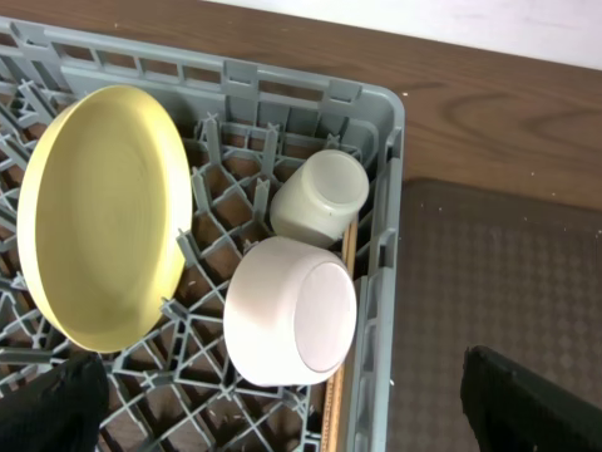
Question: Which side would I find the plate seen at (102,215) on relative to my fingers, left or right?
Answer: Left

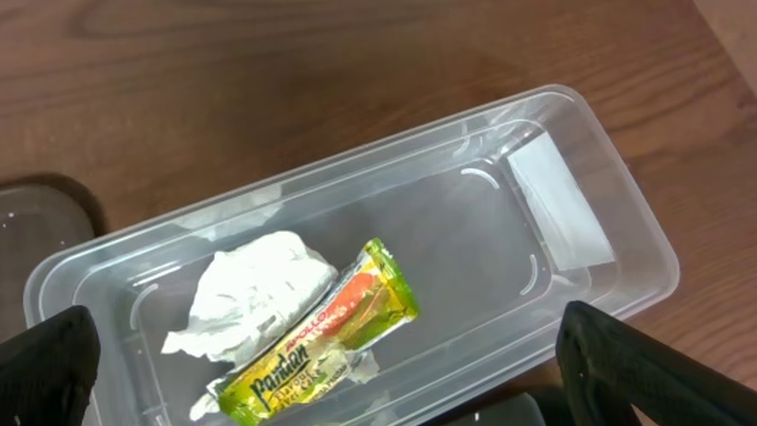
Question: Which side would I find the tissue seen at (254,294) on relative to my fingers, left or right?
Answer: Left

